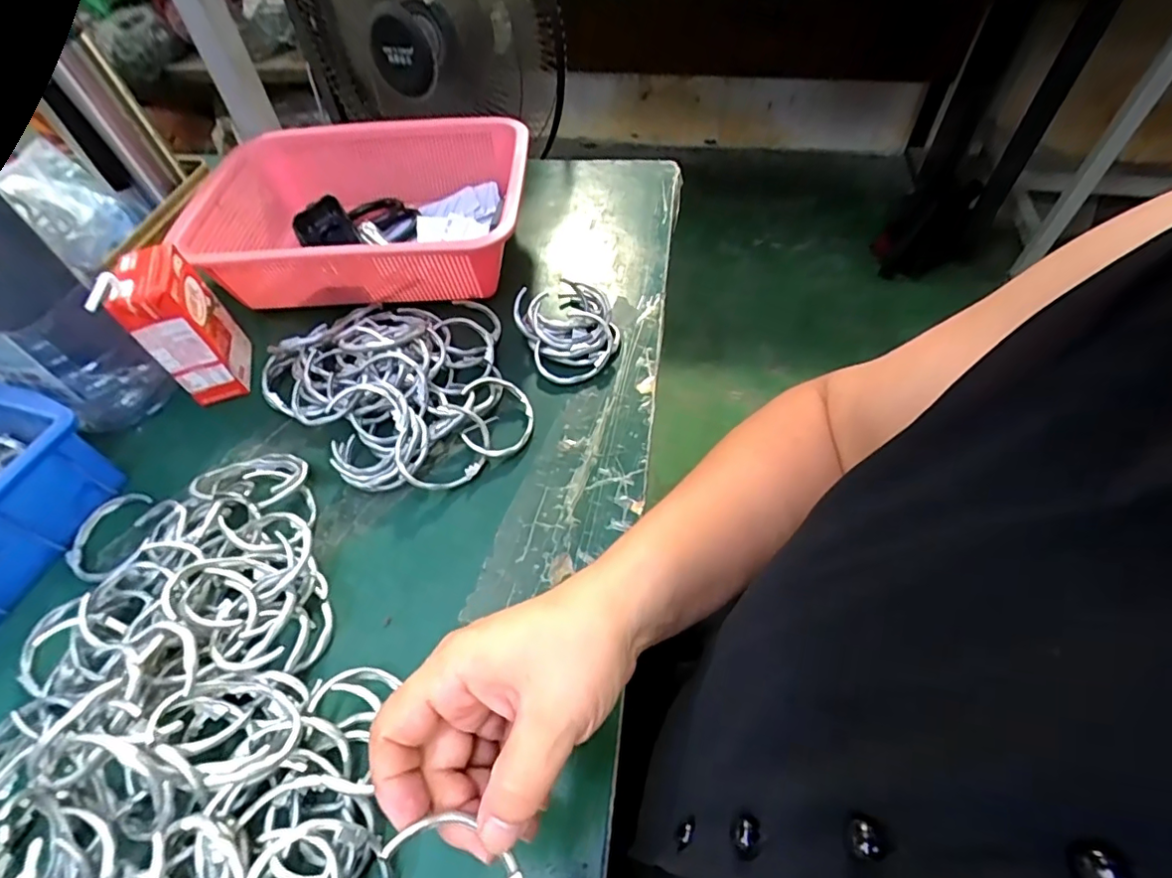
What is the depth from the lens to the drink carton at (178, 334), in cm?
44.7
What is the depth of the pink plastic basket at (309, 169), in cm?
55.0
